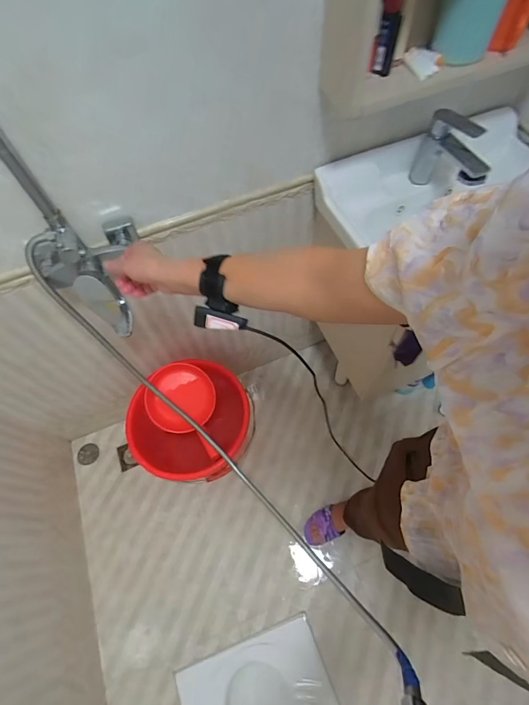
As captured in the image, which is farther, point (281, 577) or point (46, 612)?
point (281, 577)

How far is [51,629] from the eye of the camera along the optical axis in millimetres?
938

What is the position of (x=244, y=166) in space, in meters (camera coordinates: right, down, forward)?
(-0.041, -0.392, 0.738)

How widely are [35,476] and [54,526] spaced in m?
0.172

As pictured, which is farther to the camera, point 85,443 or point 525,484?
point 85,443

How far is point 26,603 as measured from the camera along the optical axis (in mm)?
898

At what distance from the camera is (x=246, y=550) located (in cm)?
119.6

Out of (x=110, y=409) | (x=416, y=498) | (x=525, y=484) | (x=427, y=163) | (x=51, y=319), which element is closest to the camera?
(x=525, y=484)

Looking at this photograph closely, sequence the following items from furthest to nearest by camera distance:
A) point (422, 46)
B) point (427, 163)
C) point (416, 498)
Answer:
point (427, 163), point (422, 46), point (416, 498)

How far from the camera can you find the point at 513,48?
57.7 centimetres

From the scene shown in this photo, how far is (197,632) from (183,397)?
0.758 m

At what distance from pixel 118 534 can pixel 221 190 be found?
1201mm

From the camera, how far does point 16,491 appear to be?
3.392 feet

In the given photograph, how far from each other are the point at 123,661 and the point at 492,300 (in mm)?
1447

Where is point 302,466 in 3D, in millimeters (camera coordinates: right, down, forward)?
(141, 428, 1322)

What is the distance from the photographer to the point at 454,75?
58.2cm

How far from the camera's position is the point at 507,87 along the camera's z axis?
2.365ft

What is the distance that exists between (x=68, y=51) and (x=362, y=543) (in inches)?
53.76

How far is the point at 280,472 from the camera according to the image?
4.270 ft

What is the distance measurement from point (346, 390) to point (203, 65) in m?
1.129

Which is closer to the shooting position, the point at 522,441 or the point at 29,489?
the point at 522,441

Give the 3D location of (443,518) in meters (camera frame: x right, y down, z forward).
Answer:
(0.181, 0.169, 0.356)

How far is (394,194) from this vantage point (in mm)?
781
